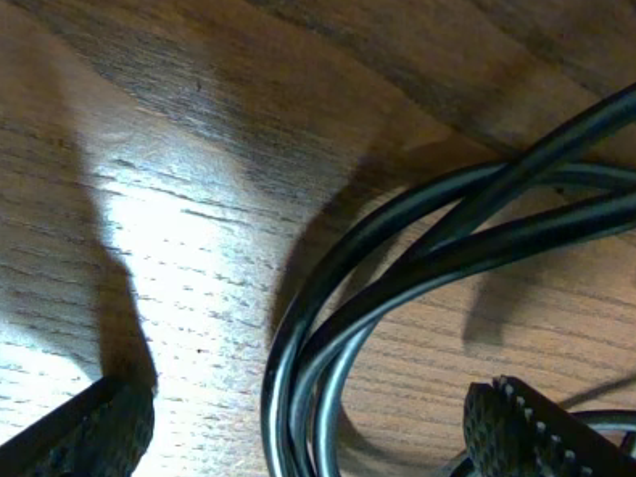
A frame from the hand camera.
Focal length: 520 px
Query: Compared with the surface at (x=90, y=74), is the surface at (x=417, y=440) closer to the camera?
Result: No.
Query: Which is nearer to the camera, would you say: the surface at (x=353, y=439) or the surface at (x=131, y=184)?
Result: The surface at (x=131, y=184).
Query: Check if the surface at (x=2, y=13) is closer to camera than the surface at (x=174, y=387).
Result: Yes.
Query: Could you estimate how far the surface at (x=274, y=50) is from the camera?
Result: About 6.8 centimeters.
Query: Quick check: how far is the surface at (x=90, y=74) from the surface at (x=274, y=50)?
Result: About 2.3 centimeters.
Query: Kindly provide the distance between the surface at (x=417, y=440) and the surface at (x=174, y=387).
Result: About 5.9 centimeters.
